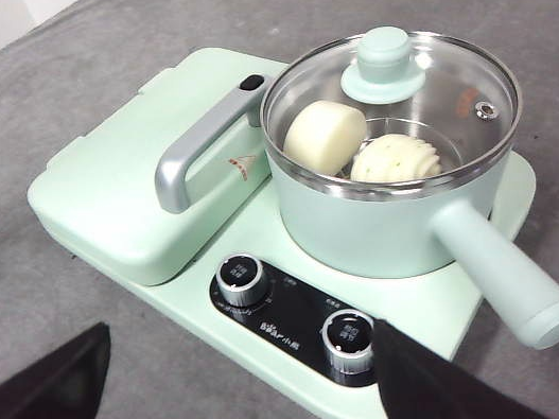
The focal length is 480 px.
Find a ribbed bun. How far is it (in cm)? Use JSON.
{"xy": [397, 160], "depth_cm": 31.0}
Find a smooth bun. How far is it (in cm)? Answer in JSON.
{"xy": [325, 135], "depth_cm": 33.1}
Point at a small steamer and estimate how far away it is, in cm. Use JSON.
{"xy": [389, 219], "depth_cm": 27.9}
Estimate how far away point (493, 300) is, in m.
0.244
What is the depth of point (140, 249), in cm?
34.1
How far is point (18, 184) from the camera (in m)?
0.562
